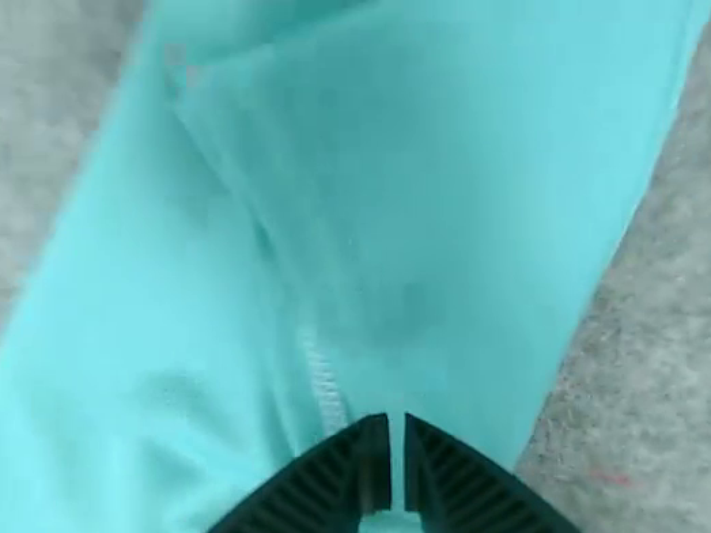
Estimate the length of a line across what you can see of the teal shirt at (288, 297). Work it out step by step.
Actual size ≈ 13.9 cm
Opposite edges: (68, 200), (539, 409)
Size in the image = √((539 - 68)² + (409 - 200)²) = 515 px
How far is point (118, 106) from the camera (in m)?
0.158
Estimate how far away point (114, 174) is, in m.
0.162
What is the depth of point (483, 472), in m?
0.112
